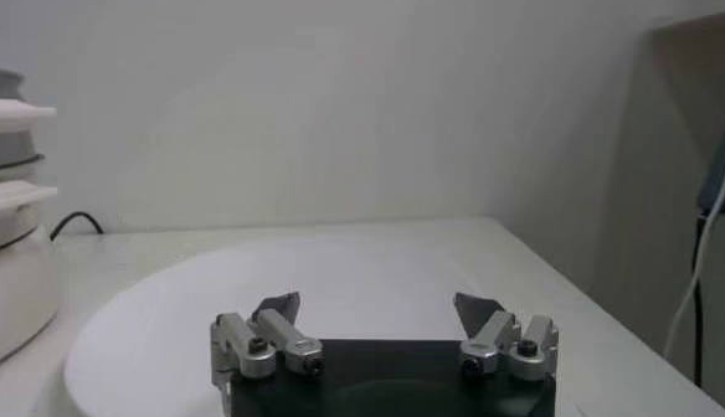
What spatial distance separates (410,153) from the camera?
0.620m

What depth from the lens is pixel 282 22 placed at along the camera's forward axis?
56.7 centimetres

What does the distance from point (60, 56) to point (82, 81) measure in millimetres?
44

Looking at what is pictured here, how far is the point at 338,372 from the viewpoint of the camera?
0.142 m

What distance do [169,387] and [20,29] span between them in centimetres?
60.3

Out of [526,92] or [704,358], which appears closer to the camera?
[526,92]

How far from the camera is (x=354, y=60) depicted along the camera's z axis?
583 millimetres

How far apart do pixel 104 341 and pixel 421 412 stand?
270 mm

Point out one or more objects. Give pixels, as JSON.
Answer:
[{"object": "flat white plate", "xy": [207, 312]}]

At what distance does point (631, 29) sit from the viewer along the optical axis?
58.3 centimetres

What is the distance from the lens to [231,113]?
0.598 metres

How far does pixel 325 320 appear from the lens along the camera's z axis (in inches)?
14.09

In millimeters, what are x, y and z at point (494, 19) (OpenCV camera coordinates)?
(188, -269, 574)

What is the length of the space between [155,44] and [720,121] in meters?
0.854

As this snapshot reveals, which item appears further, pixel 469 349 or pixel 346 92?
pixel 346 92

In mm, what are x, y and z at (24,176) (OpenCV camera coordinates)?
(-275, -26, 325)

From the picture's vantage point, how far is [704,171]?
2.108 ft

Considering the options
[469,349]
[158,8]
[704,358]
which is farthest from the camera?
[704,358]
